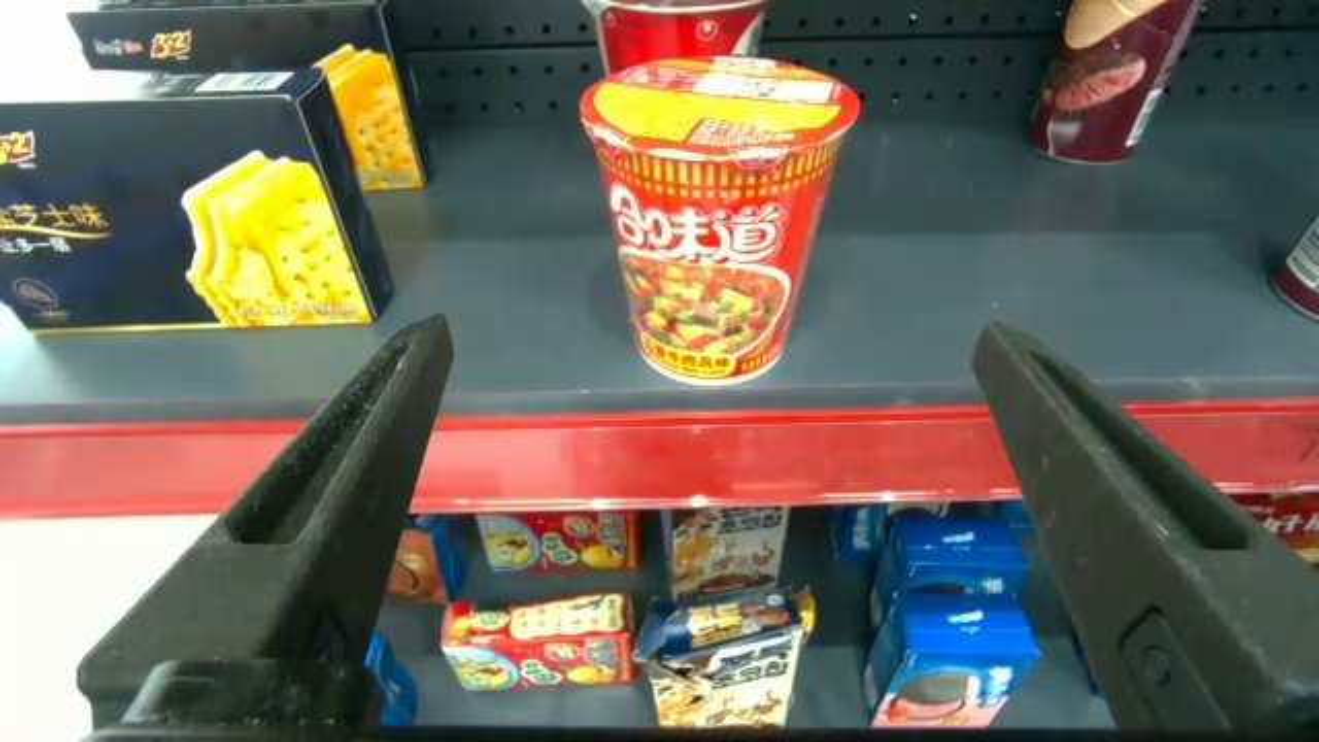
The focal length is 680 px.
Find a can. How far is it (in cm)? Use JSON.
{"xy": [1124, 34], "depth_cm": 36.0}
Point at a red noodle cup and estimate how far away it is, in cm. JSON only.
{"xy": [716, 130], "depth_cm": 20.0}
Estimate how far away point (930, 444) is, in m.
0.256
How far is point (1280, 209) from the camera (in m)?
0.357
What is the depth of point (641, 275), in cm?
23.2
